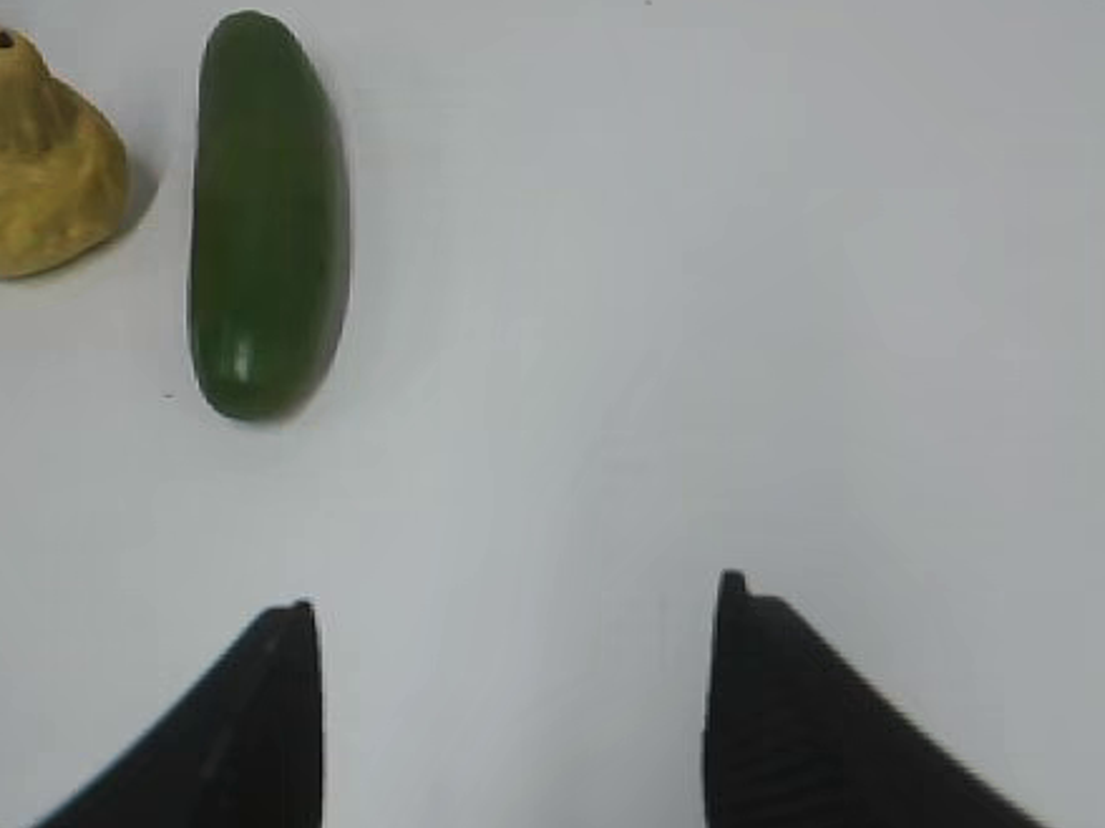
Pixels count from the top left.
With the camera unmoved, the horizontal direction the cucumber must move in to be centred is right.
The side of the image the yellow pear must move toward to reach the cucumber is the right.
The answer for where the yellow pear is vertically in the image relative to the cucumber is up.
